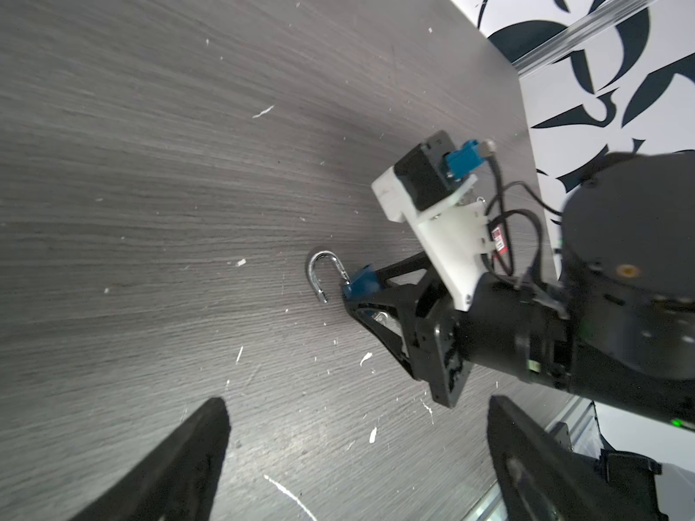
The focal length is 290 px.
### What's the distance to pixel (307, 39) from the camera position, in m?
0.274 metres

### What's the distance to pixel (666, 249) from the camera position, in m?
0.083 metres

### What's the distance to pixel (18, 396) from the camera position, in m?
0.136 metres

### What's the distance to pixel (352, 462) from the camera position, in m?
0.240 metres

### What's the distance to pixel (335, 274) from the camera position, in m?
0.256 metres

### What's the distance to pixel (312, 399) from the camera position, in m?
0.226 metres

